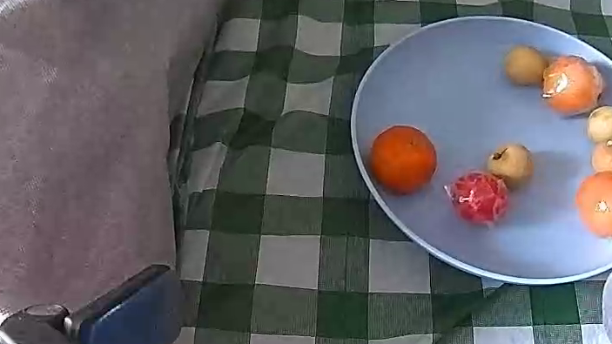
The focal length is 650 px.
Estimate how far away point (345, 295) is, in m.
0.321
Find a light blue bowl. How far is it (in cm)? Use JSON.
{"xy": [441, 83], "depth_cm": 40.7}
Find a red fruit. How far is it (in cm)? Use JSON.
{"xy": [480, 197], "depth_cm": 33.8}
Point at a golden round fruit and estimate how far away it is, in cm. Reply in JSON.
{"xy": [514, 165], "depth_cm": 35.7}
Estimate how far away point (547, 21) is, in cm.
46.9
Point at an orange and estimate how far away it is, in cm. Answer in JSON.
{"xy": [403, 153], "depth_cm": 34.7}
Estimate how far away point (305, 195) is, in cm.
35.5
